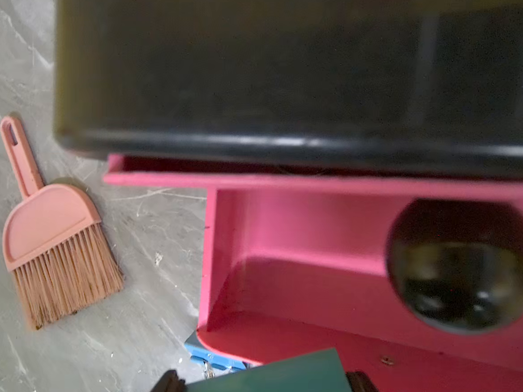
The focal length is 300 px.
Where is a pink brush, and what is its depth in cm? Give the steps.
Location: (61, 262)
Endpoints: (5, 116), (79, 310)
Size in pixels = √((79 - 5)² + (310 - 116)²) = 208 px
True size ≈ 19.7 cm
Distance from the camera = focal length × true size / size in pixels = 300 × 19.7 / 208 = 28.4 cm
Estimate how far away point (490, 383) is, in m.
0.12
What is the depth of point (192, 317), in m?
0.27
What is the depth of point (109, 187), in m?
0.28
